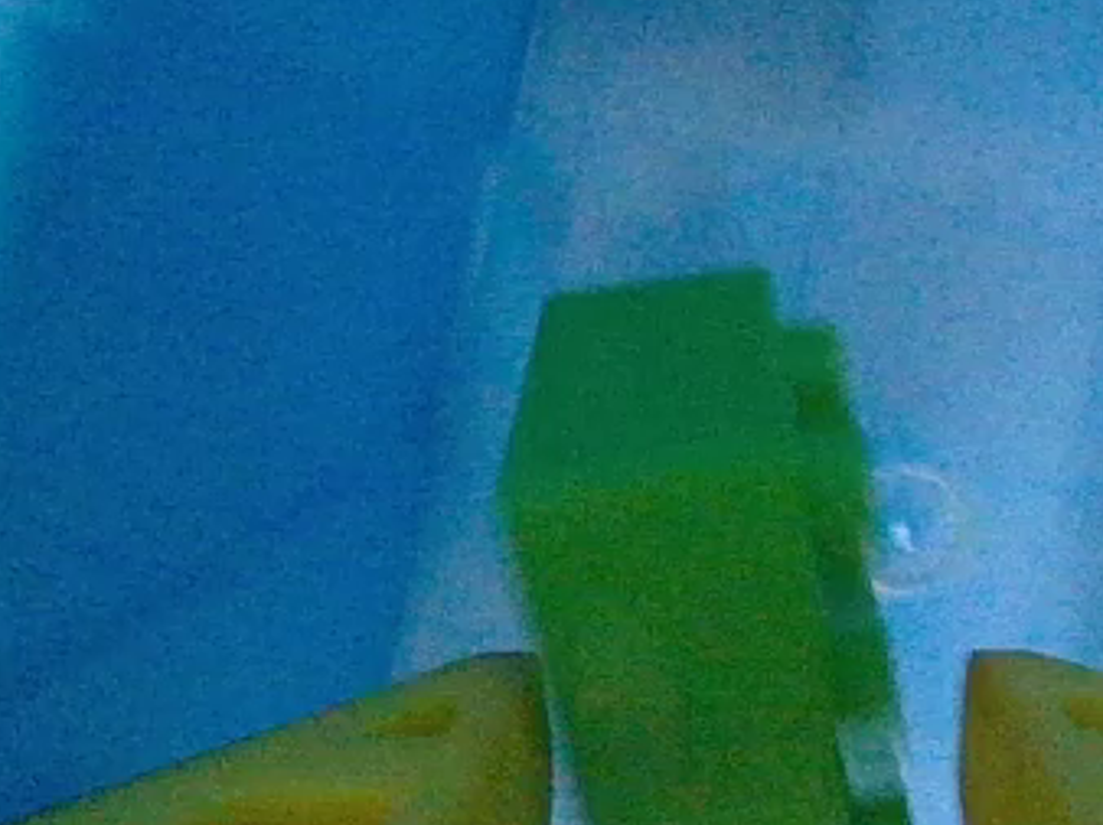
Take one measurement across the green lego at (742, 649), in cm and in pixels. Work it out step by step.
Physical size ~ 2.1 cm
Endpoints: (547, 674), (884, 632)
Size in the image = sqrt((884 - 547)**2 + (674 - 632)**2) = 340 px
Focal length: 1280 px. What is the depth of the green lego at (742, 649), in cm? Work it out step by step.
Distance from the camera = focal length * physical size / size in the image = 1280 * 2.1 / 340 = 7.9 cm
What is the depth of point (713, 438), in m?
0.074
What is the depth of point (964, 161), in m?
0.169
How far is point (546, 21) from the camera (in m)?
0.169
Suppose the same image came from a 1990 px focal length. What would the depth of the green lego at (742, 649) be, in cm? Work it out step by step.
Distance from the camera = focal length * physical size / size in the image = 1990 * 2.1 / 340 = 12.3 cm
